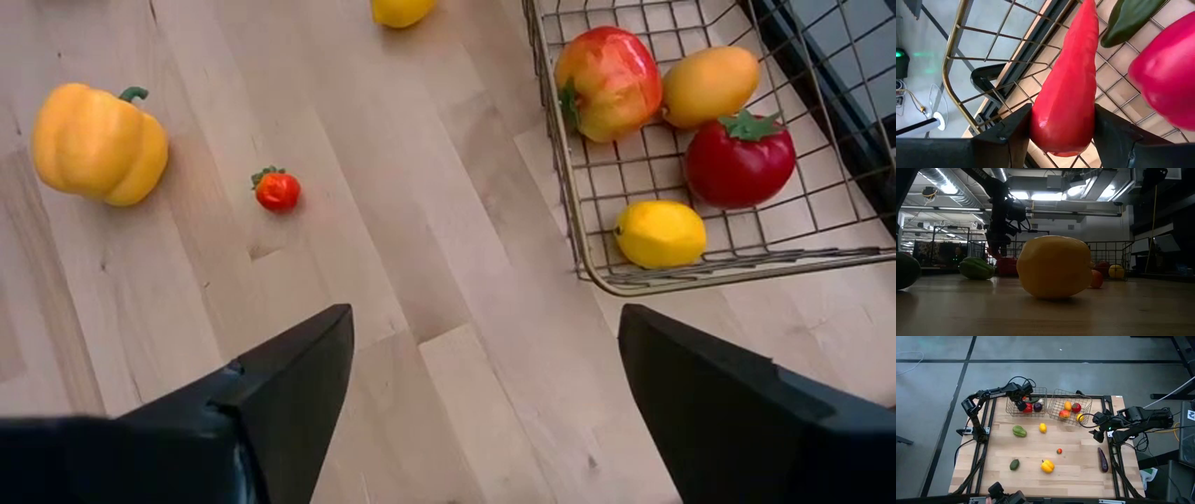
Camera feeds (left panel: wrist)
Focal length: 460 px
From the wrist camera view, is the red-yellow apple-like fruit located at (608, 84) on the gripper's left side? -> no
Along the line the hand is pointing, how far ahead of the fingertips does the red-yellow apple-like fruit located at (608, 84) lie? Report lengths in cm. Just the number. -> 24
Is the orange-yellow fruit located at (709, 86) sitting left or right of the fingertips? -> right
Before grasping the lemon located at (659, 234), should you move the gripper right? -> yes
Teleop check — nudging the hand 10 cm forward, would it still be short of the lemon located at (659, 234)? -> yes
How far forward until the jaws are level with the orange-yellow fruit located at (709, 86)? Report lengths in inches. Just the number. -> 10
